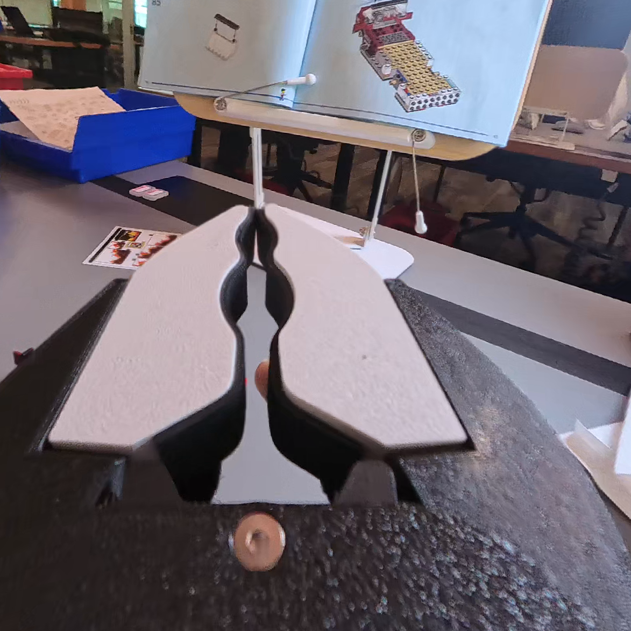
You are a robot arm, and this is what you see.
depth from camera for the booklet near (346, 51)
35.9 cm
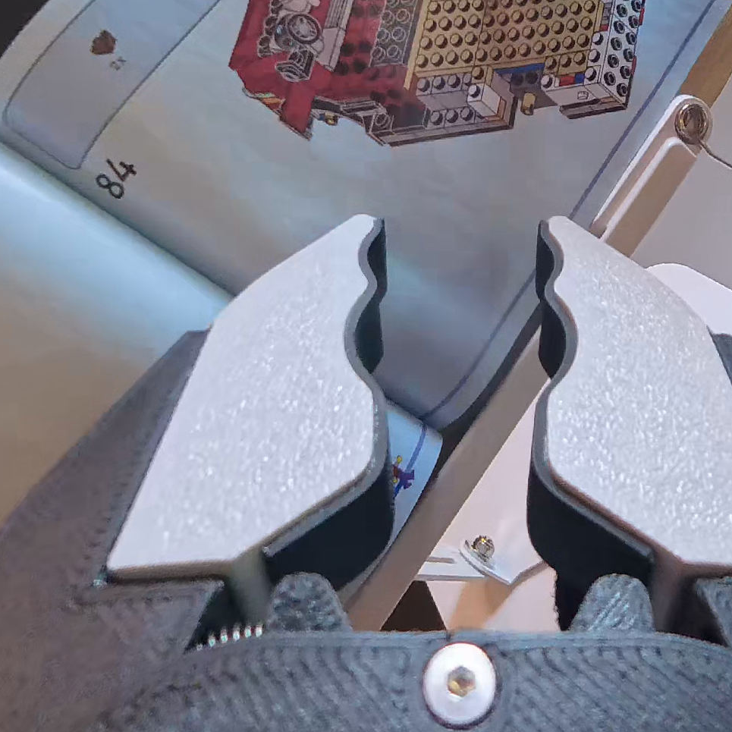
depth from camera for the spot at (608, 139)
14.8 cm
